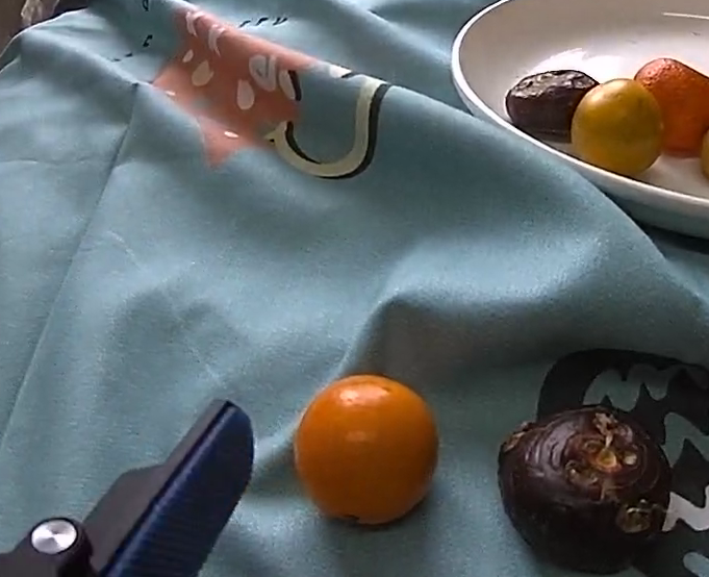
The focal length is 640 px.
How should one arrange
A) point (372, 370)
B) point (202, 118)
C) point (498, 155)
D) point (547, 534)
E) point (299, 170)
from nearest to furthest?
1. point (547, 534)
2. point (372, 370)
3. point (498, 155)
4. point (299, 170)
5. point (202, 118)

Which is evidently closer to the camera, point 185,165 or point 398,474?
point 398,474

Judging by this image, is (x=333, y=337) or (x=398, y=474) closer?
(x=398, y=474)

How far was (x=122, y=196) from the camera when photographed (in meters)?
0.268

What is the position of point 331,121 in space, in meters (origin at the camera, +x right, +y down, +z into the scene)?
(-0.011, -0.069, 0.262)

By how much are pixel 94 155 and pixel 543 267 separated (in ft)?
0.725

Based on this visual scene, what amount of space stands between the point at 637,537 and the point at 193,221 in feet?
0.652

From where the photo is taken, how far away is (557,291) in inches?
6.74

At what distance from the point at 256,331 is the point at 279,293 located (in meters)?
0.020

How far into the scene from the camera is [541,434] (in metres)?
0.156

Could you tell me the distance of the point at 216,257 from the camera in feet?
0.795

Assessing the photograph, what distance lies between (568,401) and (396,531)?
0.218 feet

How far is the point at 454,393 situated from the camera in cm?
18.9

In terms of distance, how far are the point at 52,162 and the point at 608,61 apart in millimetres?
299

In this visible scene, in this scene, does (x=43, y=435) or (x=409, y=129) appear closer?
(x=43, y=435)

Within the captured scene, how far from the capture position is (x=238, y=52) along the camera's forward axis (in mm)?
296

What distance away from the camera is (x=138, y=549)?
3.10 inches

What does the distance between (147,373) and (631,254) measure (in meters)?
0.158

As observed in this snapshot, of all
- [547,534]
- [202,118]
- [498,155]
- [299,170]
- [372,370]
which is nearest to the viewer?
[547,534]

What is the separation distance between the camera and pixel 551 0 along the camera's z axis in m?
0.336

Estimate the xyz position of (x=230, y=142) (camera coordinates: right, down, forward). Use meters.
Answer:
(-0.057, -0.063, 0.277)

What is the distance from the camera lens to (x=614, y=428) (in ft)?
0.507

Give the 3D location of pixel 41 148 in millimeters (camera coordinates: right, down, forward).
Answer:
(-167, -66, 300)
